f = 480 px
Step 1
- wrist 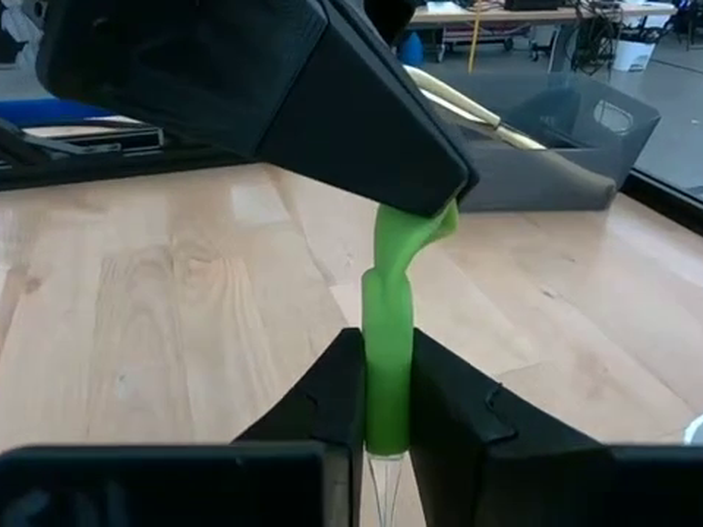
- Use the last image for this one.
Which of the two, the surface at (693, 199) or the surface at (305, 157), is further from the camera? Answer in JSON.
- {"answer": "surface at (693, 199)"}
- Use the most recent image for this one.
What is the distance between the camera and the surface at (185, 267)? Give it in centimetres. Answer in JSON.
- {"answer_cm": 32}
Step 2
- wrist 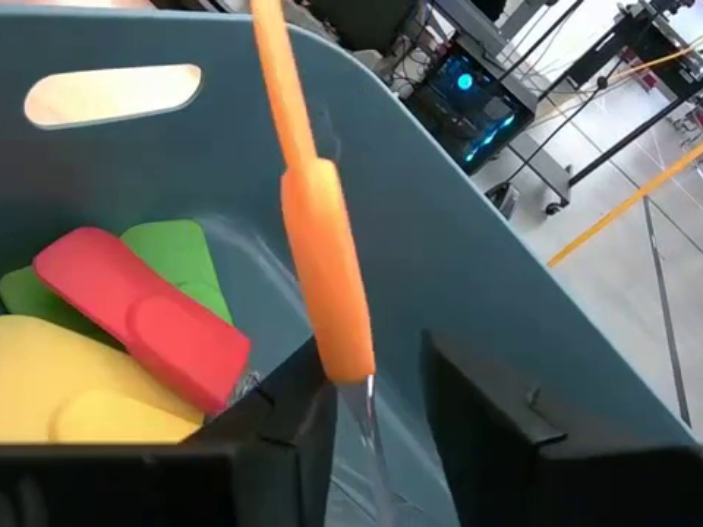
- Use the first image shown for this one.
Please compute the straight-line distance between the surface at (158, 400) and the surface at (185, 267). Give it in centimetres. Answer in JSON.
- {"answer_cm": 11}
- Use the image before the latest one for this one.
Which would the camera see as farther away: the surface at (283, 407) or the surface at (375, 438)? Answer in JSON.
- {"answer": "surface at (375, 438)"}
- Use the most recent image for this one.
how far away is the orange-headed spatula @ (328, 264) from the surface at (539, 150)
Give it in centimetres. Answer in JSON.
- {"answer_cm": 292}
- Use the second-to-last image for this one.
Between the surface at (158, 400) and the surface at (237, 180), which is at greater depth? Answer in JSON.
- {"answer": "surface at (237, 180)"}
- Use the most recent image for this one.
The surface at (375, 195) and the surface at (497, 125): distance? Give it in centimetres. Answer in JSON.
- {"answer_cm": 216}
